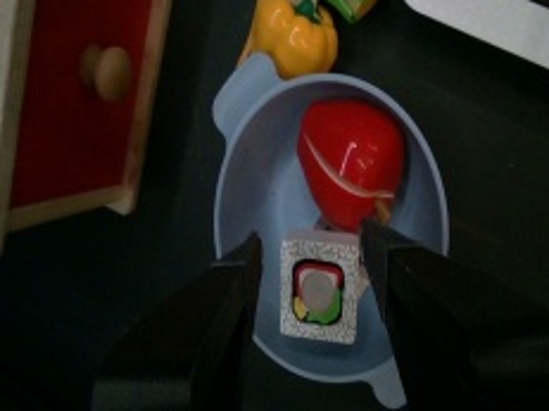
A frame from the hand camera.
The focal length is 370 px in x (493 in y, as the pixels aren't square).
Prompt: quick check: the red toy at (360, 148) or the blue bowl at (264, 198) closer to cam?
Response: The red toy

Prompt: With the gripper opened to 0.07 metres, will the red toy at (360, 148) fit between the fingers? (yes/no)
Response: Yes

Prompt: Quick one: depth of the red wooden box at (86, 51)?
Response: 22 centimetres

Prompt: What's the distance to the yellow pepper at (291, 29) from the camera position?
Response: 21 centimetres

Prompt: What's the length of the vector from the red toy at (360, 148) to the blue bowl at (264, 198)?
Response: 8 centimetres

